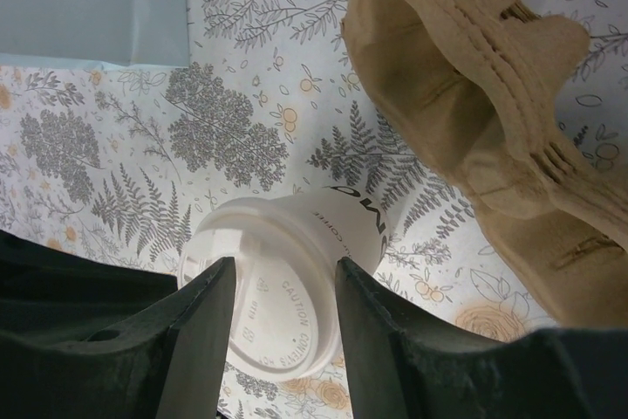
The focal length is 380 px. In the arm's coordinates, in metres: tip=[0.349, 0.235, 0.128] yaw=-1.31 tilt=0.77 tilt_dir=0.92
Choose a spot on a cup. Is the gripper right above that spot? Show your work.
Cup: pixel (286, 236)
Going straight down, the gripper lands at: (287, 258)
Gap right in the picture ≈ -0.002 m
Gap up in the picture ≈ 0.009 m
Picture right, in the arm's axes = (cos(yaw), sin(yaw)) = (cos(-1.31), sin(-1.31)) = (0.258, -0.966)
Picture up, in the arm's axes = (-sin(yaw), cos(yaw)) = (0.966, 0.258)
Move = gap right × picture right + gap up × picture up = -0.002 × (0.258, -0.966) + 0.009 × (0.966, 0.258) = (0.008, 0.004) m
Goal = tip + move = (0.349, 0.235) + (0.008, 0.004) = (0.357, 0.239) m
Length of the move = √(0.008² + 0.004²) = 0.009 m
Lined up (within 0.02 m)? 0.009 < 0.02, so yes
